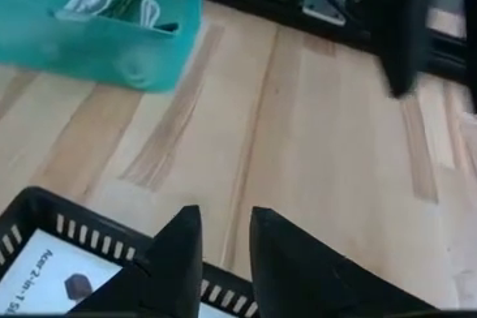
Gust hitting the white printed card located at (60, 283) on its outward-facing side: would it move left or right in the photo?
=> right
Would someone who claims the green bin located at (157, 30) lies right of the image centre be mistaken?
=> yes
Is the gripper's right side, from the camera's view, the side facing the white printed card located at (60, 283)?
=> no
